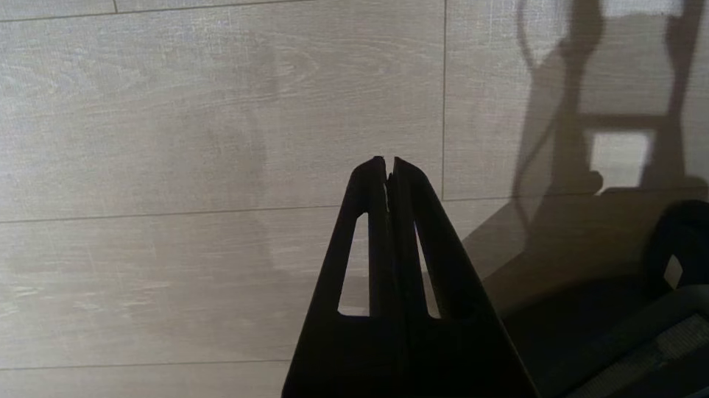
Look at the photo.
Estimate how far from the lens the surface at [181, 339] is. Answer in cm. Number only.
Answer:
55.9
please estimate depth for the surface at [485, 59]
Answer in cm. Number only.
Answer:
43.3
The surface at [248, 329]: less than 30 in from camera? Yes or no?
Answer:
Yes.
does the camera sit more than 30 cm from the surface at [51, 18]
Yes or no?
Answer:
Yes.
